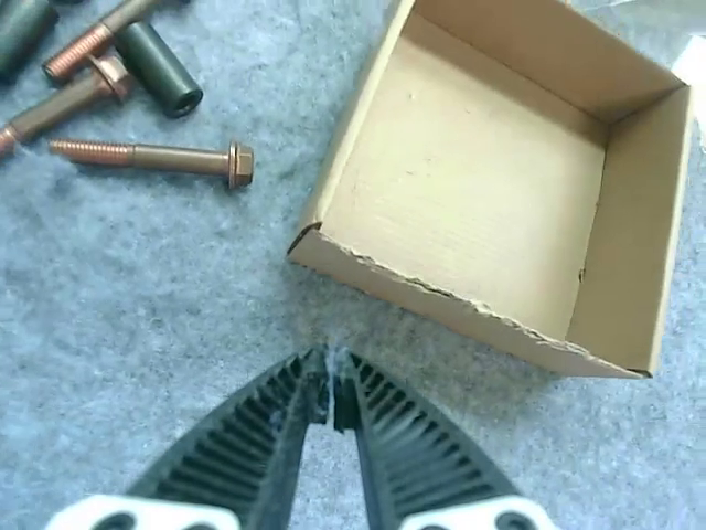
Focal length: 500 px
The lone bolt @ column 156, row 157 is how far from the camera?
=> approximately 7.7 in
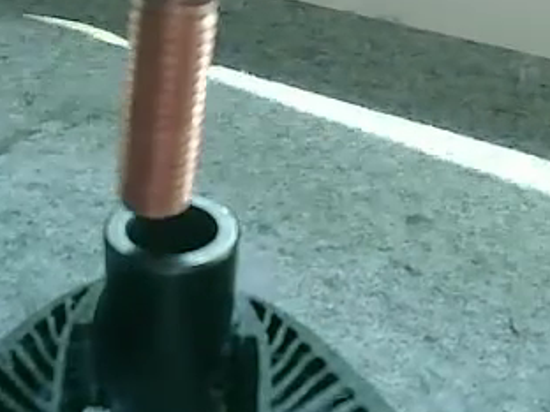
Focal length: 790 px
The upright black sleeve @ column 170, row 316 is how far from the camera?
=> approximately 4.3 in
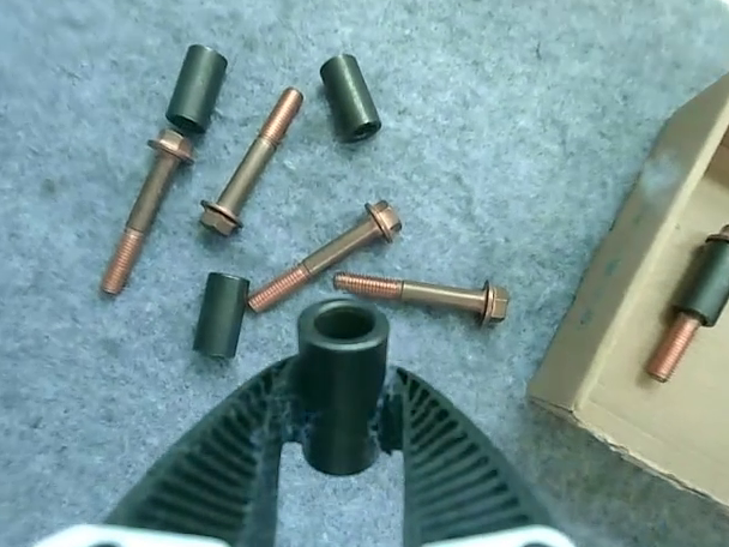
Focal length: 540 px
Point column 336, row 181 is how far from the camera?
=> approximately 9.8 in
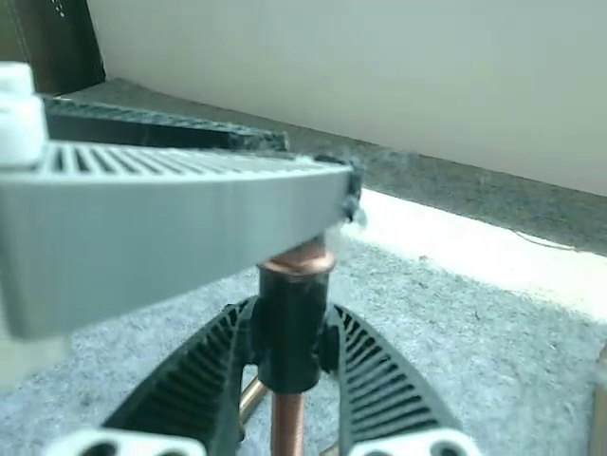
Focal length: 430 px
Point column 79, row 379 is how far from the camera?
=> approximately 9.4 in
